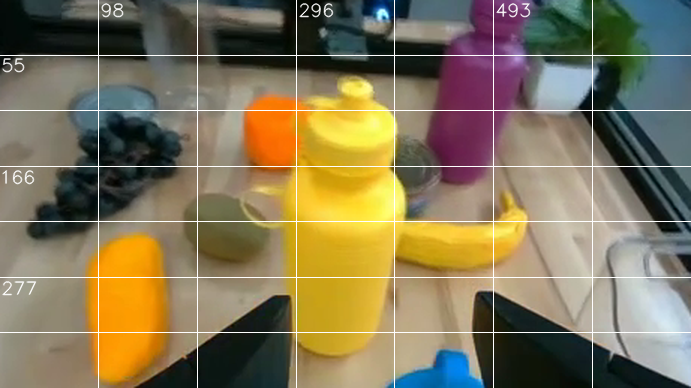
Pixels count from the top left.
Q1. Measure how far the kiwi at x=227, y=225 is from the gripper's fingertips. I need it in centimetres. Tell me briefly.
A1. Looks like 29.3 centimetres.

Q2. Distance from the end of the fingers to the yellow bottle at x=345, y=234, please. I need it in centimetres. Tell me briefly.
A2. 15.8 centimetres in a straight line.

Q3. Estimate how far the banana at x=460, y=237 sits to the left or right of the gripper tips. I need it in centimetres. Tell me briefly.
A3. That's 8.3 centimetres to the right.

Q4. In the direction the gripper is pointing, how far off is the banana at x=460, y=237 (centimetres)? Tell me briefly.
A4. 28.1 centimetres or so.

